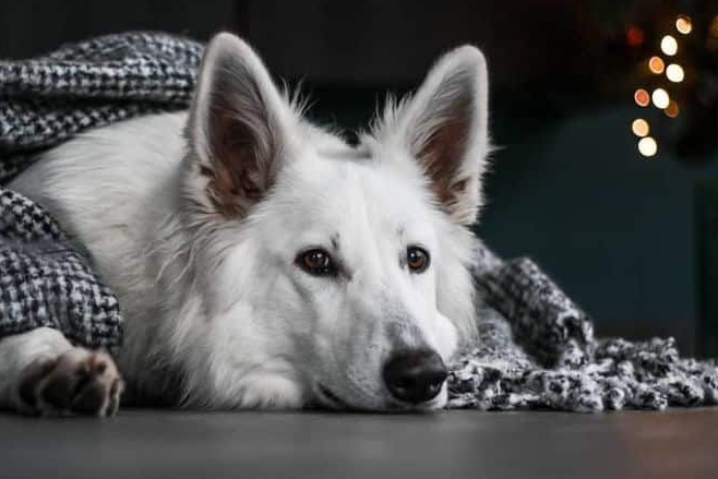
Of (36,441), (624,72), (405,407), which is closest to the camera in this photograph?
(36,441)

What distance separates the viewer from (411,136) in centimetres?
195

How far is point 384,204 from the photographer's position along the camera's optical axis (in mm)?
1800

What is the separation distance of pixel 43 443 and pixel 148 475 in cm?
20

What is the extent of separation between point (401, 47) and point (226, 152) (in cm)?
225

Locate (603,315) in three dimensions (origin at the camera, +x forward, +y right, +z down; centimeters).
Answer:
(483, 87, 27)

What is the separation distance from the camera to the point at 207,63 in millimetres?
1751

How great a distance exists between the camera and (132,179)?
1.93 meters

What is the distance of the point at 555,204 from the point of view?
15.9ft

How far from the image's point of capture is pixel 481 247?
227 centimetres

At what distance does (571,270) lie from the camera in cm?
484

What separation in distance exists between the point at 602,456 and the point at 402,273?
1.73ft

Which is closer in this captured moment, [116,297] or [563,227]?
[116,297]

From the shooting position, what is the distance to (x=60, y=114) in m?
2.07

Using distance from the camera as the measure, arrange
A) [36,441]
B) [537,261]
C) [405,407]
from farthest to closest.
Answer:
[537,261], [405,407], [36,441]

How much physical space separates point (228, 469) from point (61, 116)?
1.03m

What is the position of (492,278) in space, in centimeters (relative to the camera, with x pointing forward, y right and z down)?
(232, 23, 7)

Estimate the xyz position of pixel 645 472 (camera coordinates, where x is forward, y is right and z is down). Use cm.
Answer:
(120, 25, 21)

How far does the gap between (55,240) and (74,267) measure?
0.13 m

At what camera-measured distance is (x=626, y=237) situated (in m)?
4.90

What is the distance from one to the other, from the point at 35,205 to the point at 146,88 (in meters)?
0.34

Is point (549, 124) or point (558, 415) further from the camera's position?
point (549, 124)

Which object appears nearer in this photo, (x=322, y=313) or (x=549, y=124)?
(x=322, y=313)
